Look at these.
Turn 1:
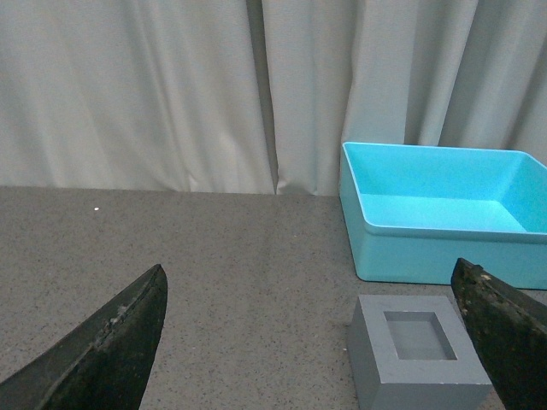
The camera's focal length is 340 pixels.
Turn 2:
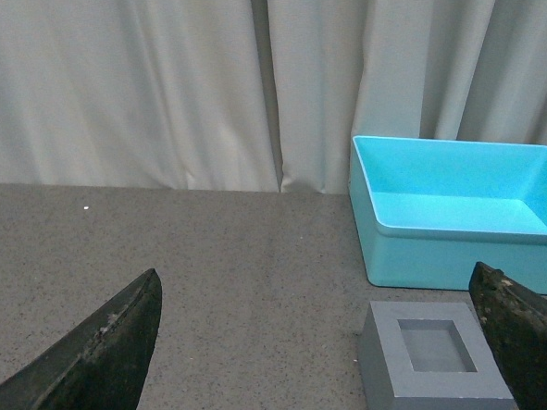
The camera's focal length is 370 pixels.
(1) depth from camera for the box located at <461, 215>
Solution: Around 0.597m.
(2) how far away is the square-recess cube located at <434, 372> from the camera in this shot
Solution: Around 0.281m.
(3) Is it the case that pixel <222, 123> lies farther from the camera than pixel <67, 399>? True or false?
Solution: True.
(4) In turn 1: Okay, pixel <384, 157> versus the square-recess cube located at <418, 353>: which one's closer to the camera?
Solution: The square-recess cube located at <418, 353>.
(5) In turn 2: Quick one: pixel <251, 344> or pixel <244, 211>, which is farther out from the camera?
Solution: Pixel <244, 211>.
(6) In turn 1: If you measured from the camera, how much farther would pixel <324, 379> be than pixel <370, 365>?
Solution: Around 0.050m.
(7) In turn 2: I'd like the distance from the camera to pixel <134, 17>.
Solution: Around 0.513m.
